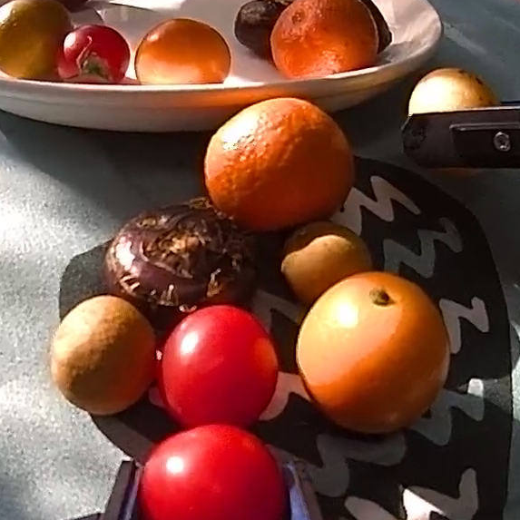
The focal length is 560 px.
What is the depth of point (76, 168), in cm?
19.1
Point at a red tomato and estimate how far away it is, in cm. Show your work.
Location: (211, 488)
Edges: (145, 519), (283, 475)
Size in pixels = √((283 - 145)² + (519 - 475)²) = 145 px
Actual size ≈ 2.9 cm
Depth = focal length × actual size / size in pixels = 560 × 2.9 / 145 = 11.2 cm
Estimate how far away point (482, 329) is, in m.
0.161
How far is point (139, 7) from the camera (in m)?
0.278
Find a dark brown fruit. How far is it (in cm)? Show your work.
Location: (176, 259)
Edges: (110, 286), (251, 239)
Size in pixels = √((251 - 110)² + (286 - 239)²) = 149 px
Actual size ≈ 4.1 cm
Depth = focal length × actual size / size in pixels = 560 × 4.1 / 149 = 15.4 cm
